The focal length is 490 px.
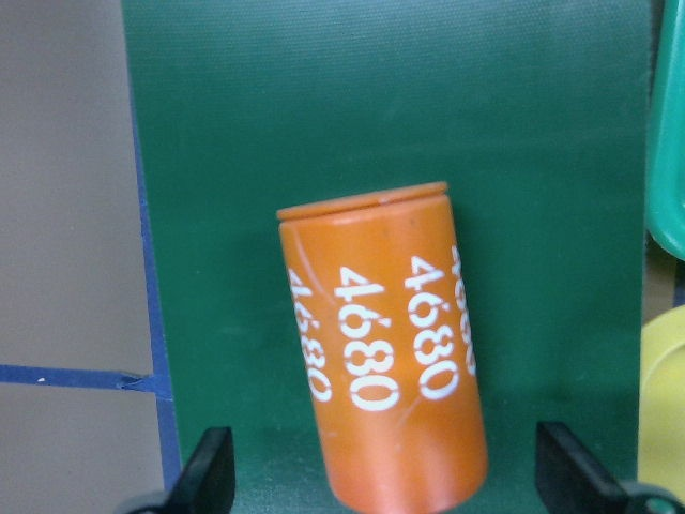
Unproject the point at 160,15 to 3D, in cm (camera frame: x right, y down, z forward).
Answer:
(-5.6, -7.1, 14.7)

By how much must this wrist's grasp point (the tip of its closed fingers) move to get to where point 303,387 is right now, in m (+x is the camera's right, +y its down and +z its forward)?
(-0.026, -0.016, 0.003)

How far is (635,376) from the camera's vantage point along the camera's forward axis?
0.15 m

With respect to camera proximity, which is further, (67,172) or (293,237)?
(67,172)

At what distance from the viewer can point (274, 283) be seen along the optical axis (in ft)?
0.52

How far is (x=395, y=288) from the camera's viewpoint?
115 mm

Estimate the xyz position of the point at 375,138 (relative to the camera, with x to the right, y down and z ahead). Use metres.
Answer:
(0.008, -0.034, 0.146)

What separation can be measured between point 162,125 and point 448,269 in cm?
9.8

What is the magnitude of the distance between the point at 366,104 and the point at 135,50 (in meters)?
0.07

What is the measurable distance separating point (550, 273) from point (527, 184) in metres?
0.03

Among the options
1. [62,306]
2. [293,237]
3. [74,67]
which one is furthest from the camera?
[62,306]

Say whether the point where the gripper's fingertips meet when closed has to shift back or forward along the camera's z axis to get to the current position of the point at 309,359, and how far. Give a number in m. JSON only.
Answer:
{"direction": "back", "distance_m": 0.032}

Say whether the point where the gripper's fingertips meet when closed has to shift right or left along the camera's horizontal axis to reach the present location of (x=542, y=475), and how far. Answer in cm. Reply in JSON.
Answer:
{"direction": "right", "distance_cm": 4.5}

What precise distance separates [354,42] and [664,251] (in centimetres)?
15.5

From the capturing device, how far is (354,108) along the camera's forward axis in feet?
0.48

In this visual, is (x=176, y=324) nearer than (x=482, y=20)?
No

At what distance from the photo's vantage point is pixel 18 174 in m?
0.24

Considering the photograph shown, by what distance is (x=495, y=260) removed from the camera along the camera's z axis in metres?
0.15

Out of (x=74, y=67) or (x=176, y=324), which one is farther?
(x=74, y=67)

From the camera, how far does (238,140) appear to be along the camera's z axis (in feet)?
0.50

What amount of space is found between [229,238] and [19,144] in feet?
0.50

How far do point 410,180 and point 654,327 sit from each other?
114 mm

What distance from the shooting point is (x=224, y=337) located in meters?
0.16

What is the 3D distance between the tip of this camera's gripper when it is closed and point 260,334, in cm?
5.2

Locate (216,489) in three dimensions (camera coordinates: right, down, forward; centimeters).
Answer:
(-3.4, 6.1, 12.7)

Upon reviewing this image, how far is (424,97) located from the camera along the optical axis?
0.468ft

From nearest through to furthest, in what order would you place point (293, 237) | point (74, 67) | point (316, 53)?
point (293, 237) → point (316, 53) → point (74, 67)
